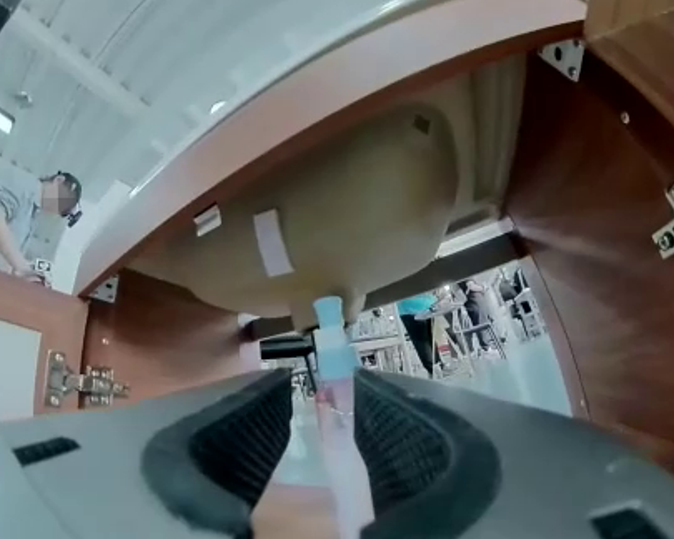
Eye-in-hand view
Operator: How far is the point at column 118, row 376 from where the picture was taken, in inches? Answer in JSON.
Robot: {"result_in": 10.1}
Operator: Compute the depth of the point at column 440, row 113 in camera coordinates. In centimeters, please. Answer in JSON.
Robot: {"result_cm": 18.7}
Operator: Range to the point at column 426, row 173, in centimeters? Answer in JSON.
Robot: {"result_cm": 20.2}
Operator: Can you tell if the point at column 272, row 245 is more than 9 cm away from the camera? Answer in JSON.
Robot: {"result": true}
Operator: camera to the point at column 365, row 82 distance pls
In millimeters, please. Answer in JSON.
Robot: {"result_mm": 104}
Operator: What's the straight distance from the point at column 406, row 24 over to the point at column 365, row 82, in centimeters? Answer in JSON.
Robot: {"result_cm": 5.8}
